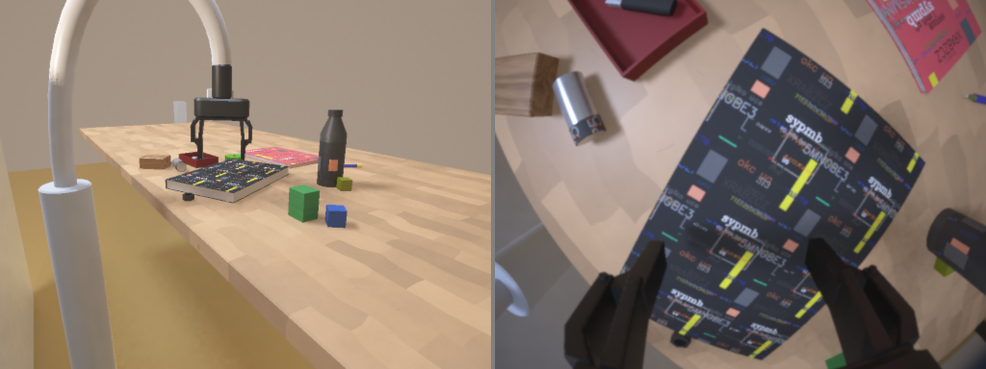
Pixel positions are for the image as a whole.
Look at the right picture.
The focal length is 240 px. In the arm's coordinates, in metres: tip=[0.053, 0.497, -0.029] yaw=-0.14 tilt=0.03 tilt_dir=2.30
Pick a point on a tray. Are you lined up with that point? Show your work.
Tray: at (632, 25)
Going straight down, the gripper lands at: (735, 233)
Error right in the picture ≈ -0.076 m
Error up in the picture ≈ 0.150 m
Picture right, in the arm's axes = (cos(yaw), sin(yaw)) = (cos(-0.14), sin(-0.14)) = (0.990, -0.140)
Picture up, in the arm's axes = (-sin(yaw), cos(yaw)) = (0.140, 0.990)
Move = error right × picture right + error up × picture up = -0.076 × (0.990, -0.140) + 0.150 × (0.140, 0.990) = (-0.054, 0.159) m
Goal = tip + move = (0.053, 0.497) + (-0.054, 0.159) = (-0.001, 0.656) m
Distance to move = √((-0.054)² + 0.159²) = 0.168 m
Lined up (within 0.02 m)? 0.168 ≥ 0.02, so no
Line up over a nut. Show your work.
Nut: at (680, 342)
Going straight down, the gripper lands at: (735, 233)
Error right in the picture ≈ -0.053 m
Error up in the picture ≈ -0.146 m
Picture right, in the arm's axes = (cos(yaw), sin(yaw)) = (cos(-0.14), sin(-0.14)) = (0.990, -0.140)
Picture up, in the arm's axes = (-sin(yaw), cos(yaw)) = (0.140, 0.990)
Move = error right × picture right + error up × picture up = -0.053 × (0.990, -0.140) + (-0.146) × (0.140, 0.990) = (-0.073, -0.137) m
Goal = tip + move = (0.053, 0.497) + (-0.073, -0.137) = (-0.020, 0.360) m
Distance to move = √((-0.073)² + (-0.137)²) = 0.155 m
Lined up already (within 0.02 m)? 0.155 ≥ 0.02, so no
